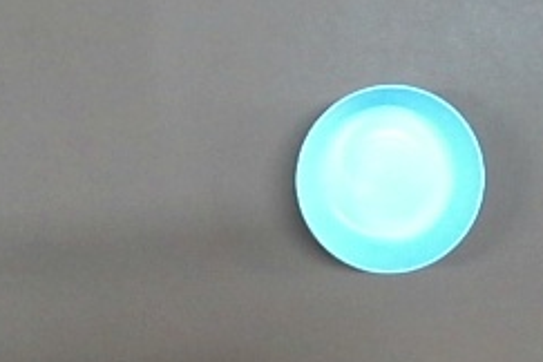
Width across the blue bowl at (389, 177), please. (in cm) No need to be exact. roughly 13 cm
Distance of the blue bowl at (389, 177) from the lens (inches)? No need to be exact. roughly 23 in
